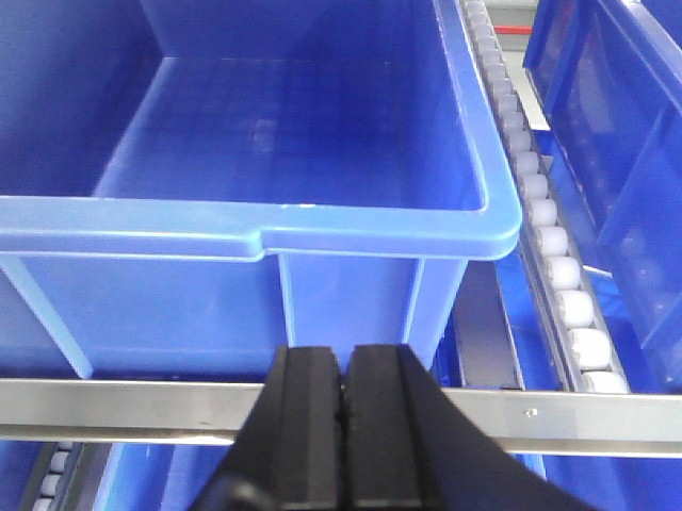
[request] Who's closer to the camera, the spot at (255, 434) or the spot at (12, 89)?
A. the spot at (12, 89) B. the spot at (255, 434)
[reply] B
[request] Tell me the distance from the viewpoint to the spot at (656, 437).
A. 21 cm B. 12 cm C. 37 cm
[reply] C
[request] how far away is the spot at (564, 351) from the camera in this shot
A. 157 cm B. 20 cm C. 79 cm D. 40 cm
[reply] D
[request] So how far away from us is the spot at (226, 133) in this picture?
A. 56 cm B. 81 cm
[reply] A
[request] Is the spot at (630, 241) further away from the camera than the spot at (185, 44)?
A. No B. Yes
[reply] A
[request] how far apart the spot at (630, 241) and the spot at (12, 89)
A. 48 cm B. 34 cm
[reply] A
